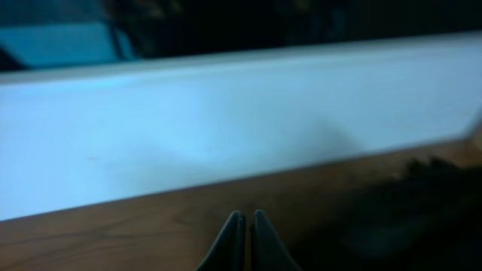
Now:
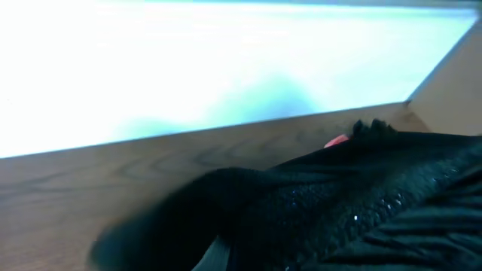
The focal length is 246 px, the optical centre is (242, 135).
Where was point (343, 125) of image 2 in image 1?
[396, 164]
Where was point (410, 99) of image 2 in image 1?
[470, 137]
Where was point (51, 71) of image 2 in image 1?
[127, 129]
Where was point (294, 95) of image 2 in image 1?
[340, 138]
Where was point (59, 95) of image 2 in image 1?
[130, 149]
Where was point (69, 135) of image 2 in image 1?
[134, 184]
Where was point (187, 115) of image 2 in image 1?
[238, 162]
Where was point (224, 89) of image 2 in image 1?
[273, 136]
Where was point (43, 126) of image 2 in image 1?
[114, 177]
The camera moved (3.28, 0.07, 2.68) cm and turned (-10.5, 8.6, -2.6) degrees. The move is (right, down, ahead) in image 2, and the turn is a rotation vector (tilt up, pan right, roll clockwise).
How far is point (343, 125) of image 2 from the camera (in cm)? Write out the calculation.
In image 1: (396, 164)
Lens distortion: small
With the camera's turn undone = (396, 164) rotated by (10.5, -8.6, 2.6) degrees = (348, 124)
Disparity in x = 348 - 343 = 5 px, too small to triangulate
Depth ≈ 86.8 cm
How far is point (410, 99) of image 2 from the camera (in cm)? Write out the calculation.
In image 1: (470, 137)
Lens distortion: small
With the camera's turn undone = (470, 137) rotated by (10.5, -8.6, 2.6) degrees = (412, 102)
Disparity in y = 102 - 99 = 3 px, too small to triangulate
Depth ≈ 100.4 cm
